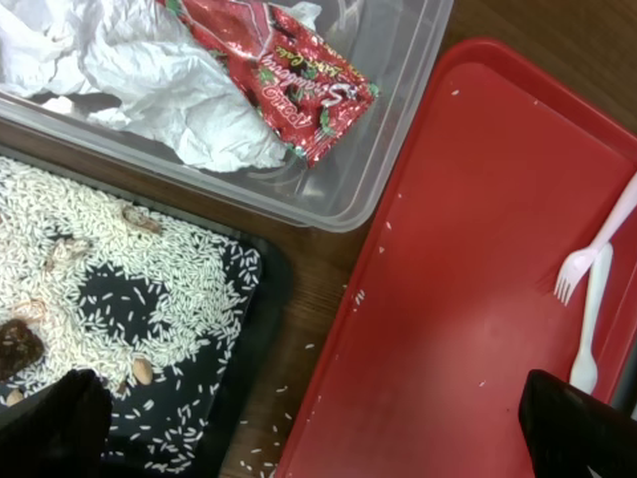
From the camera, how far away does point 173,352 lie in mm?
285

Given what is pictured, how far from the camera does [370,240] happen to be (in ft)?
1.06

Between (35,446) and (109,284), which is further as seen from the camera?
(109,284)

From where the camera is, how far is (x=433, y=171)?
33.4 cm

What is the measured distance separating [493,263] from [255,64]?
0.25 meters

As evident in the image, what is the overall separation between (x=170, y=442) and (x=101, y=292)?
0.11m

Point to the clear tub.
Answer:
(341, 199)

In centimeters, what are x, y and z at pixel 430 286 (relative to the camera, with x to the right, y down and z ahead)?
(9.0, 3.8, 34.5)

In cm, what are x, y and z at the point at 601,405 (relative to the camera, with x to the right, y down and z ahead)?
(4.9, 2.9, 7.4)

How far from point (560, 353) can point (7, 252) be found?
1.456ft

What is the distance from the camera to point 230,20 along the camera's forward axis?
0.24 meters

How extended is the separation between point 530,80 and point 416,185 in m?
0.13

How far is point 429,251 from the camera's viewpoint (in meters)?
0.34

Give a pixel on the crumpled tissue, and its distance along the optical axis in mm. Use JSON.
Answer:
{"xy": [155, 67], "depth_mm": 221}

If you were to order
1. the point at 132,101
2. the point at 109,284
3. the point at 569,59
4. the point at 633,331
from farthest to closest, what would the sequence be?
the point at 633,331, the point at 569,59, the point at 109,284, the point at 132,101

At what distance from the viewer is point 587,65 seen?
0.37m

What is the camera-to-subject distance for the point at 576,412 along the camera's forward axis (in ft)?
0.25

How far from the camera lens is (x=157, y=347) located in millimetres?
281

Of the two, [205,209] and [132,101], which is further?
[205,209]

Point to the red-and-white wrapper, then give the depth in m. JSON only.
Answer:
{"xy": [287, 67], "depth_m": 0.234}
